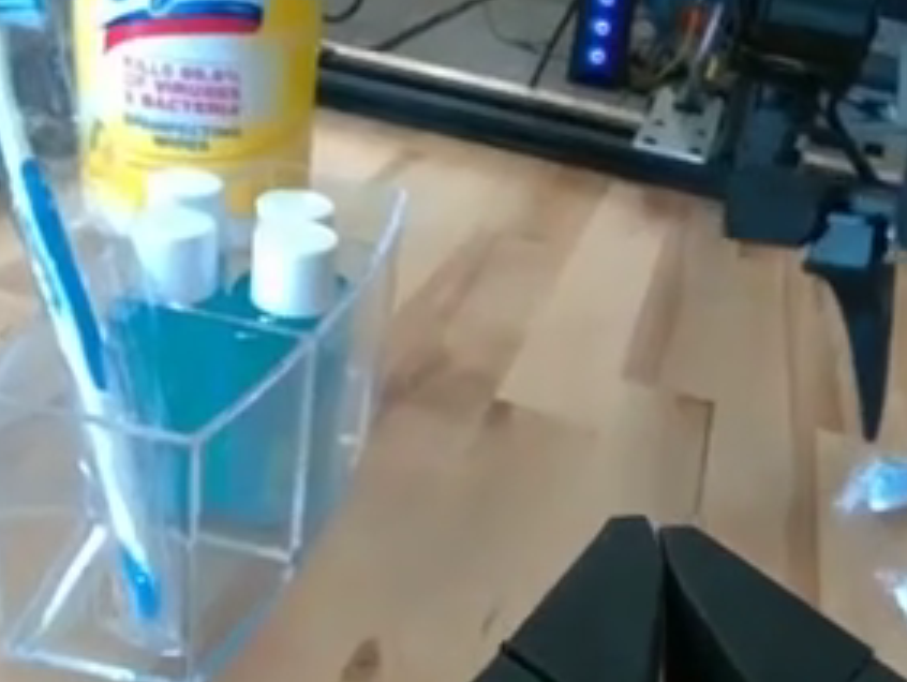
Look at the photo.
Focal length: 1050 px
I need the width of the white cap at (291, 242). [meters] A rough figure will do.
Approximately 0.02 meters
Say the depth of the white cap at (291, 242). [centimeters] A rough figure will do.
Approximately 28 centimeters
